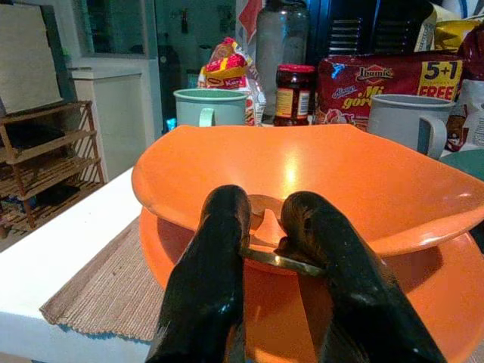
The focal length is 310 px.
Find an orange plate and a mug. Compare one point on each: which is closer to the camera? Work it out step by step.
Orange plate: at (405, 200), depth ≈ 18.0 cm
Mug: at (409, 120), depth ≈ 30.2 cm
Depths: 18.0 < 30.2
Closer: orange plate
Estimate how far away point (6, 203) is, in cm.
135.6
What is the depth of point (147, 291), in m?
0.16
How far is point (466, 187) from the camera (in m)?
0.15
